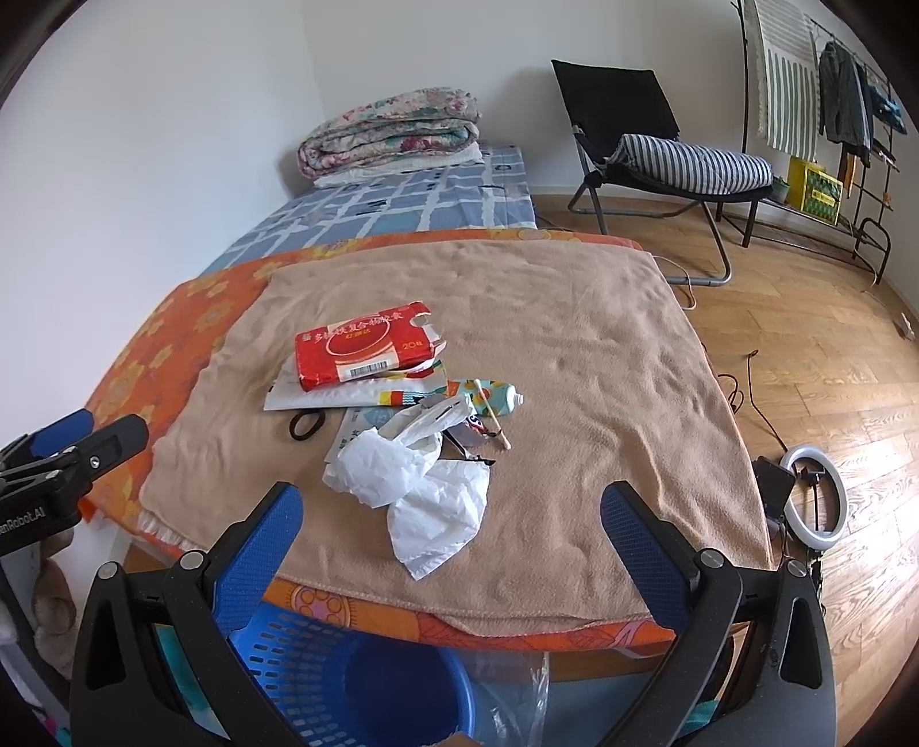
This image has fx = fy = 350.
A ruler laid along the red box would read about 0.146 metres.
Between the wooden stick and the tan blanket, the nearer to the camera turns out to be the wooden stick.
